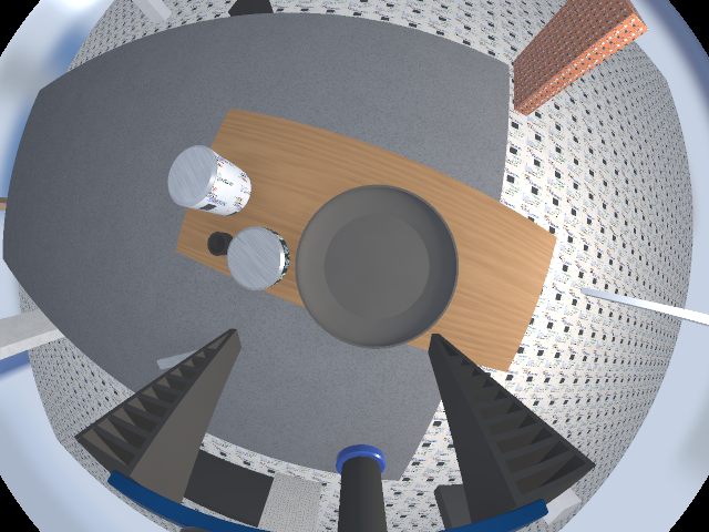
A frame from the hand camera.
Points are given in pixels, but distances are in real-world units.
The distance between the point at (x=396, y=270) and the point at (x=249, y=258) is 19.8cm.
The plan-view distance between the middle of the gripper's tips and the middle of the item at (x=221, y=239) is 19.1cm.
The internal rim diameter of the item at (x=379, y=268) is 21.1cm.
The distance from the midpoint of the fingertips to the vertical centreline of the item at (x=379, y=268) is 4.8cm.
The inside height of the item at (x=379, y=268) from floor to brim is 2.4cm.
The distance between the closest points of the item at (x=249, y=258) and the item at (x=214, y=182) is 3.4cm.
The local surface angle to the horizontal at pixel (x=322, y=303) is 26 deg.
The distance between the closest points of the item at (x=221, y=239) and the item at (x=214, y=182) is 2.5cm.
